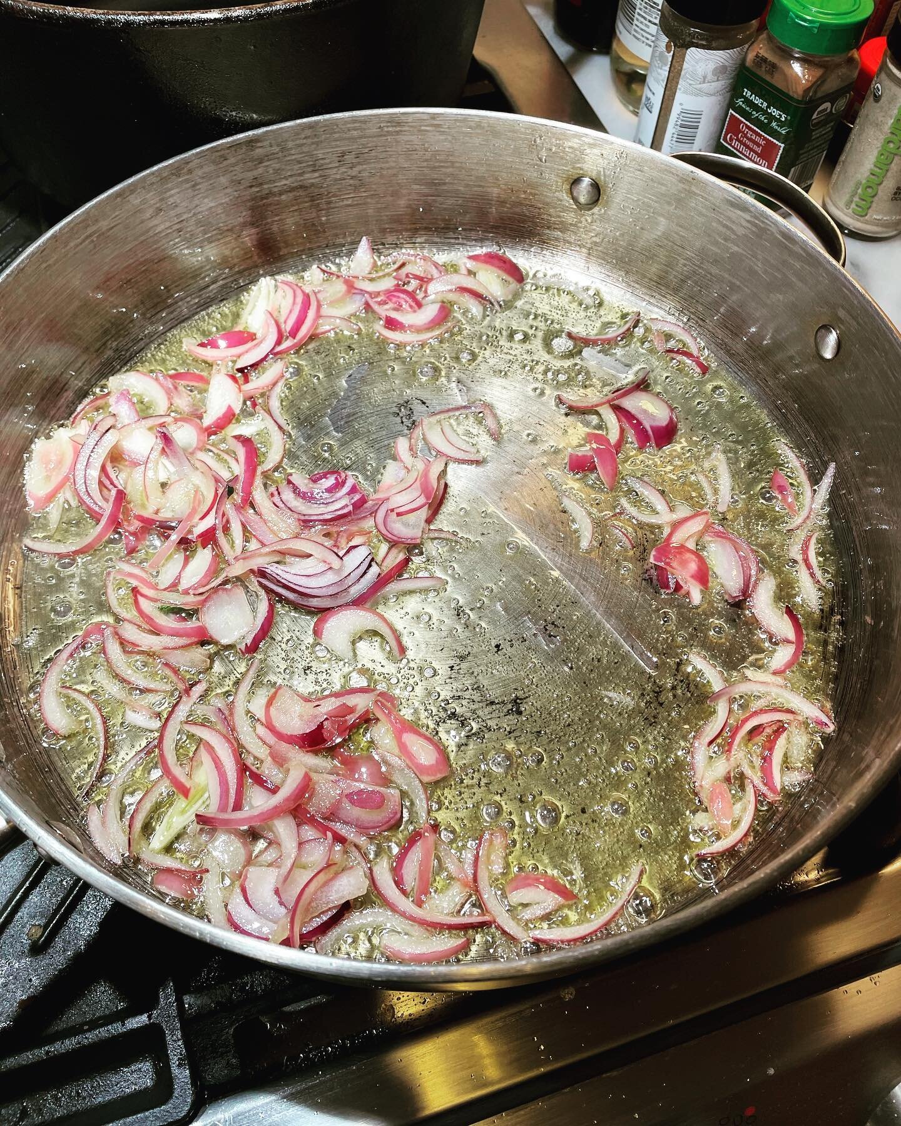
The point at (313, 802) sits 42.3 cm from the camera.
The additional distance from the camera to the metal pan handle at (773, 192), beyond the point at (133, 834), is 10.8 cm.
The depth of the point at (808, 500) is 49.9 cm.
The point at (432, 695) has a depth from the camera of 45.3 cm.
